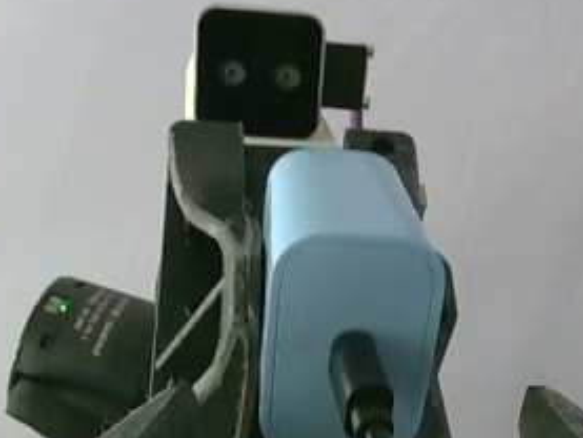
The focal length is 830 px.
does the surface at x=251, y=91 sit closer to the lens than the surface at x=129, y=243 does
Yes.
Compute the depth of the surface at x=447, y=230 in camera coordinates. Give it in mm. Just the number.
798
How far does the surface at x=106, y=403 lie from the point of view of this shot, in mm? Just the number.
295
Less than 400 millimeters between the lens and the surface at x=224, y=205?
Yes.
